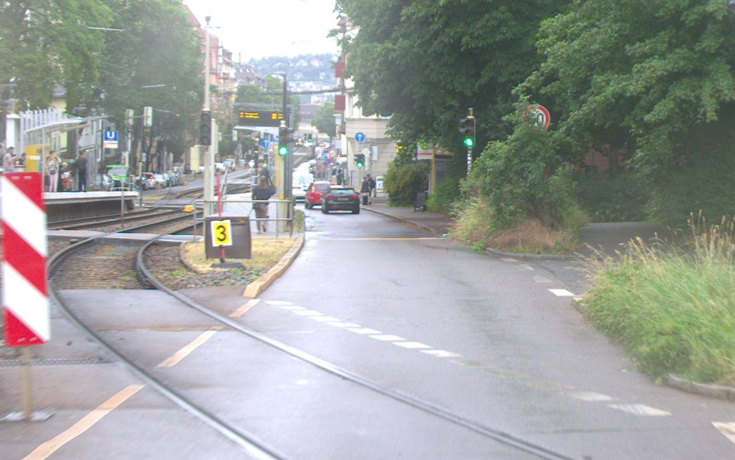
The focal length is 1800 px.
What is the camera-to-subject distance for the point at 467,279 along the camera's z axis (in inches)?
944

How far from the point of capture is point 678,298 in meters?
14.7

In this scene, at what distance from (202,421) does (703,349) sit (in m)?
4.32

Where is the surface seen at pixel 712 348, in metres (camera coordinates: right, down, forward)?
(2.44, 0.83, 12.66)

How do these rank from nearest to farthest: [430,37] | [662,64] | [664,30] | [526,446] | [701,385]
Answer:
[526,446] < [701,385] < [662,64] < [664,30] < [430,37]

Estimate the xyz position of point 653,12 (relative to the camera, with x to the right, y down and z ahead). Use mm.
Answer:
(4966, -3753, 31090)

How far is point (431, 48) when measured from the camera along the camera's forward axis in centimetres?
5327

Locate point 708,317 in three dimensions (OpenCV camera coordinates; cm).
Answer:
(253, 65, 1330)

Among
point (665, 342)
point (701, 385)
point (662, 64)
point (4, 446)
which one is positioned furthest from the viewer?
point (662, 64)

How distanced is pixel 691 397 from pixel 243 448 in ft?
12.3

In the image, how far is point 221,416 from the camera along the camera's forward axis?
10662mm

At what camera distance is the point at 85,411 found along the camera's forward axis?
34.1 ft

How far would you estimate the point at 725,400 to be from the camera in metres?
11.8

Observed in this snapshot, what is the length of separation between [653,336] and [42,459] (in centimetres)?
727

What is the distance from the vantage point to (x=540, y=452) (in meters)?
9.36

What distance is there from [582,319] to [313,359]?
5206 mm

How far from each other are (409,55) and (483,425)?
1752 inches

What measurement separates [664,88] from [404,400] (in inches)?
794

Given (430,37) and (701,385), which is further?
(430,37)

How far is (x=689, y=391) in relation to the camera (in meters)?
12.1

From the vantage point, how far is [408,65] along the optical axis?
54.5m

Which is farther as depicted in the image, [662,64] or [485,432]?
[662,64]

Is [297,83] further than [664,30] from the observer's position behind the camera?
Yes
